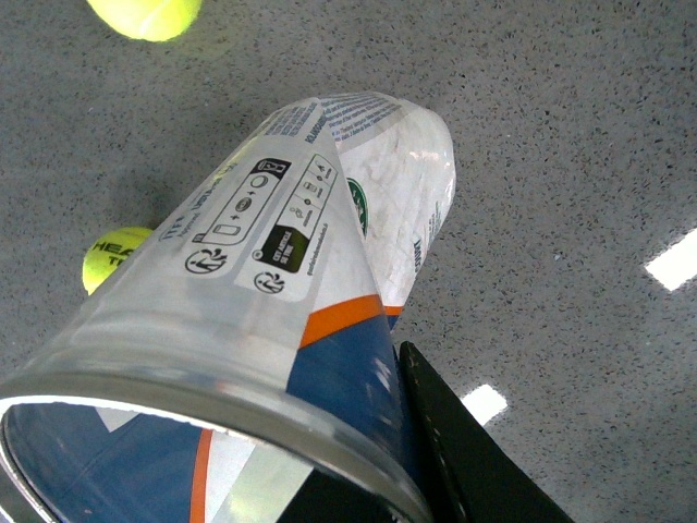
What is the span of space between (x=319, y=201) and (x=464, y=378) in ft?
0.87

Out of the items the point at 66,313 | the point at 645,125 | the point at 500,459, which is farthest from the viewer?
the point at 66,313

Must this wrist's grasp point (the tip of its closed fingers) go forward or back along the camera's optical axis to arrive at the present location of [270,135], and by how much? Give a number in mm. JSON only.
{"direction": "forward", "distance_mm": 20}

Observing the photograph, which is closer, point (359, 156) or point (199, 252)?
point (199, 252)

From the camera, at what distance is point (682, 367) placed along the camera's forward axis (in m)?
0.29

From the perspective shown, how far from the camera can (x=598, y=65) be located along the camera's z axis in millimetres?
253

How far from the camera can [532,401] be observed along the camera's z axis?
1.034 feet

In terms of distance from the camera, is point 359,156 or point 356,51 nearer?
point 359,156

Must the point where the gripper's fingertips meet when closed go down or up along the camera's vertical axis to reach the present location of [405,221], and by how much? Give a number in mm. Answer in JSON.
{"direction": "up", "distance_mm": 38}

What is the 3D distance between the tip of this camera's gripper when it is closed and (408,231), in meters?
0.07

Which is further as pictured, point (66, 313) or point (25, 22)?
point (66, 313)

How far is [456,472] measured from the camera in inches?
2.43

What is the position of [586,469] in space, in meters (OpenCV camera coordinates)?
(0.177, 0.150, 0.320)

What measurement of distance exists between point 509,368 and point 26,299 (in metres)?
0.42

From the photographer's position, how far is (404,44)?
0.27 meters

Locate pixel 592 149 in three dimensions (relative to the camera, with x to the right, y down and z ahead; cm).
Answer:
(15.1, -7.3, 26.5)

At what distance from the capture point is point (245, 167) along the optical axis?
10.2 cm

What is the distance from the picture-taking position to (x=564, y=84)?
0.26 meters

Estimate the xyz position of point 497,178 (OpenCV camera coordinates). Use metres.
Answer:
(0.097, -0.058, 0.281)

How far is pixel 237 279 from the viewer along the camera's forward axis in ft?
0.23

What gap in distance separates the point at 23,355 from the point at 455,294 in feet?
1.32

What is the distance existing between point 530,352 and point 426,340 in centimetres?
7.3

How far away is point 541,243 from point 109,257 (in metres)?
0.29

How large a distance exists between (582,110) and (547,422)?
0.708 feet

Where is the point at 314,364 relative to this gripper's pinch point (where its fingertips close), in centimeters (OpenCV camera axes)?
(-1.4, -0.7, -3.6)

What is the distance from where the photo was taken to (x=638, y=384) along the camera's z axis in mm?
297

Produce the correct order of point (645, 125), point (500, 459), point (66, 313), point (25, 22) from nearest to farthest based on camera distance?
1. point (500, 459)
2. point (645, 125)
3. point (25, 22)
4. point (66, 313)
